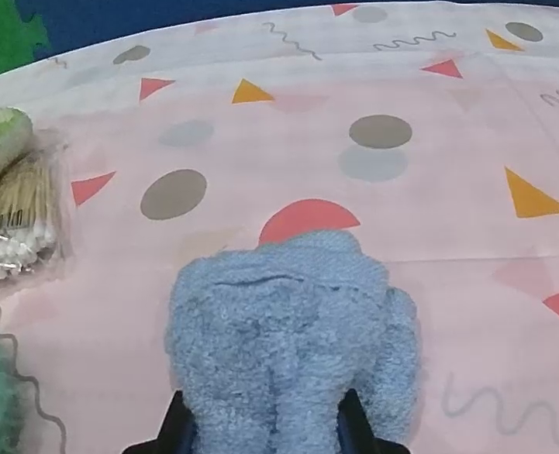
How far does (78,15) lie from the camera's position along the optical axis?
1.278 feet

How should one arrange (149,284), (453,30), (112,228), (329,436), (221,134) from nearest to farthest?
(329,436) → (149,284) → (112,228) → (221,134) → (453,30)

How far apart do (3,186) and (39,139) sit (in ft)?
0.25

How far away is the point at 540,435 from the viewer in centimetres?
11.0

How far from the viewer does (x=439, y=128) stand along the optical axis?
0.736ft

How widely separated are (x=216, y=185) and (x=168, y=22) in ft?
0.85

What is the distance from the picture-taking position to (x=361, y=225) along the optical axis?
18.0 cm

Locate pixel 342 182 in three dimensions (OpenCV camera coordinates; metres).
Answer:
(0.027, -0.019, 0.200)

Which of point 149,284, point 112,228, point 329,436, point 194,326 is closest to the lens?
point 329,436

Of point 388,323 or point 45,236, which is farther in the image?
point 45,236

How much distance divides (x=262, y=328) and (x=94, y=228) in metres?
0.12

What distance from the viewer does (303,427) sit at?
3.91 inches

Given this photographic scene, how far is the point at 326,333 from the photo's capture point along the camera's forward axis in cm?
11.4

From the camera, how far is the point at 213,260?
0.14m

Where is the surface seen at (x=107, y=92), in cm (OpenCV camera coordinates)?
(-11.8, -9.5, 30.7)

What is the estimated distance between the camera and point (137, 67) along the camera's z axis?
0.33 metres

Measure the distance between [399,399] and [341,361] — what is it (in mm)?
24

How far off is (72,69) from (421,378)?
0.36m

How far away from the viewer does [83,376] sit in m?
0.14

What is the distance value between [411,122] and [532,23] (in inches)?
8.39

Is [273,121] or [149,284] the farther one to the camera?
[273,121]

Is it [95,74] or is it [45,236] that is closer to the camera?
[45,236]

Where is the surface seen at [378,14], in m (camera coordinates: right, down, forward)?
(0.079, -0.171, 0.349)
